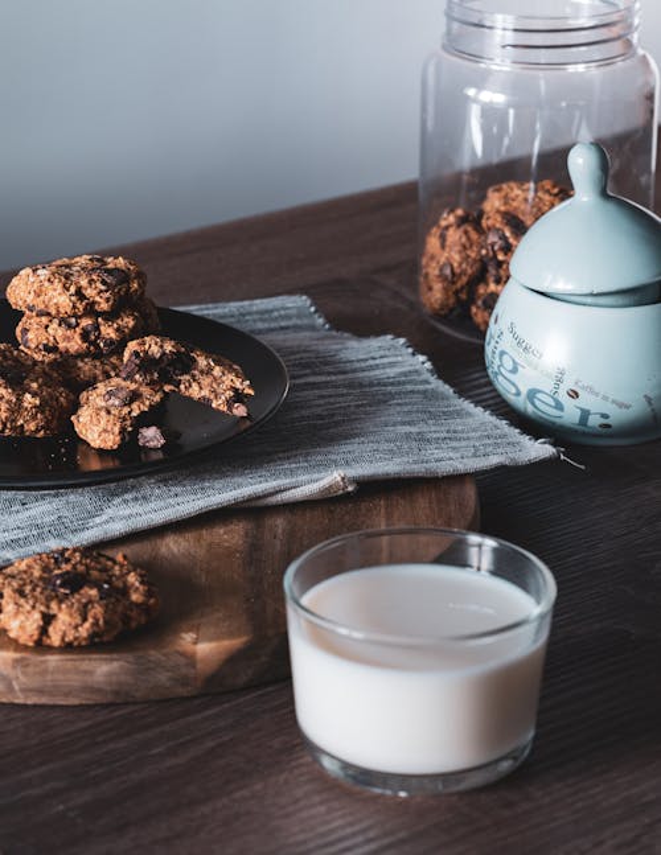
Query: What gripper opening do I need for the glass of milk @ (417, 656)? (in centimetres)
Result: 8.8 cm
